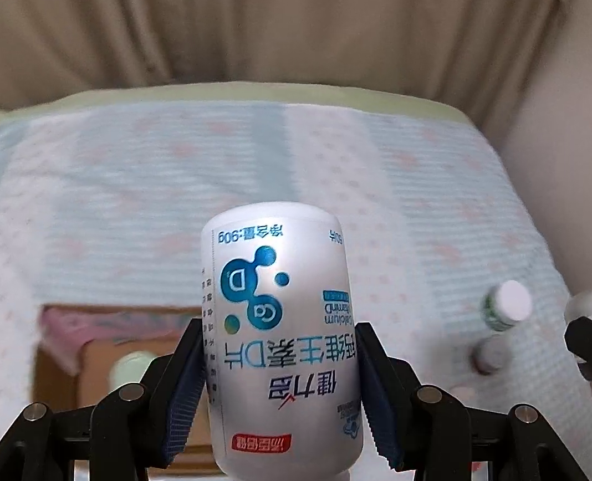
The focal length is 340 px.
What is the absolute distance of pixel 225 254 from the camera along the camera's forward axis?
105 mm

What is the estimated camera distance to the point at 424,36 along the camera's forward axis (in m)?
0.65

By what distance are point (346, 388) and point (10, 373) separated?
1.650 feet

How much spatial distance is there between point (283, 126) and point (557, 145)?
682 mm

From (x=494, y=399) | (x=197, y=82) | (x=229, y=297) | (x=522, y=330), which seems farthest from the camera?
(x=197, y=82)

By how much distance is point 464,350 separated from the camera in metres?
0.47

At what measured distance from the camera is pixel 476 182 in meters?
0.67

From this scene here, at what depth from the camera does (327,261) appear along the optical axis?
107 millimetres

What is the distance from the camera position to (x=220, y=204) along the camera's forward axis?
0.55 m

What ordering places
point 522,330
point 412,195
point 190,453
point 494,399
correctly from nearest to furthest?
1. point 190,453
2. point 494,399
3. point 522,330
4. point 412,195

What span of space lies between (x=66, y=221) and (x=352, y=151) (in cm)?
55.3

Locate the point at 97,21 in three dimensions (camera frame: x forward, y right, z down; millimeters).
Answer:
(536, -429, -491)

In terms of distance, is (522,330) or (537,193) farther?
(537,193)

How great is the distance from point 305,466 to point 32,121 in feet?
3.00

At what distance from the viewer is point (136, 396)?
72 millimetres

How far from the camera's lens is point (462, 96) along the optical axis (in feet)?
2.58

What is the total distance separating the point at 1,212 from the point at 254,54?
0.64m

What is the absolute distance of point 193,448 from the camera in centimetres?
32.6

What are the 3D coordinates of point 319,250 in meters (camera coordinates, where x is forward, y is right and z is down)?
(0.107, 0.007, 0.003)

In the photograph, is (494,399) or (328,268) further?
(494,399)

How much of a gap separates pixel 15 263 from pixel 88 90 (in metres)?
0.48

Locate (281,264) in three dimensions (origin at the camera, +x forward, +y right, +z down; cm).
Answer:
(10.1, -0.4, 0.7)

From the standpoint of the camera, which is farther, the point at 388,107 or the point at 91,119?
the point at 388,107
